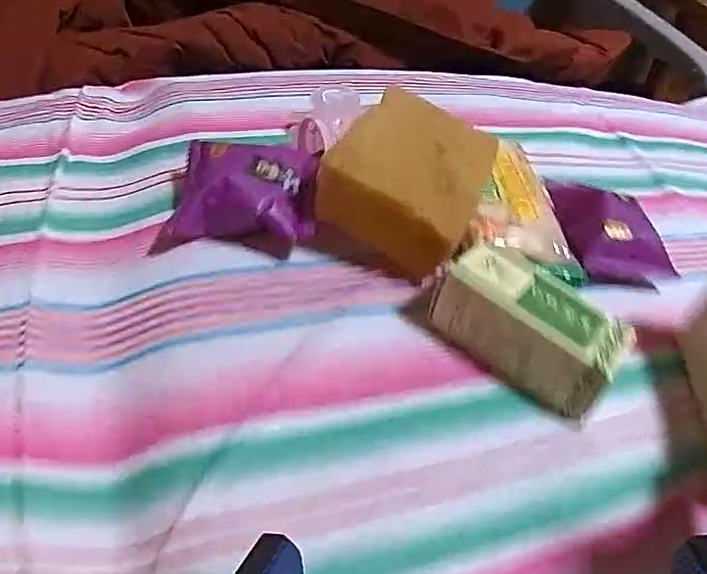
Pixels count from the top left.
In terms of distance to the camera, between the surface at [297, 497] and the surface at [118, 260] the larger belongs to the surface at [118, 260].
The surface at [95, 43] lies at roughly 425 millimeters from the camera.
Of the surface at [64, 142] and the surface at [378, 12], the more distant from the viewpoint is the surface at [378, 12].
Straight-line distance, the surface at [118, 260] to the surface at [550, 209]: 197 millimeters.
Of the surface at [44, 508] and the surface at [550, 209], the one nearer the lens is the surface at [44, 508].
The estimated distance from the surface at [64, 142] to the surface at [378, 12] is 280 millimeters.
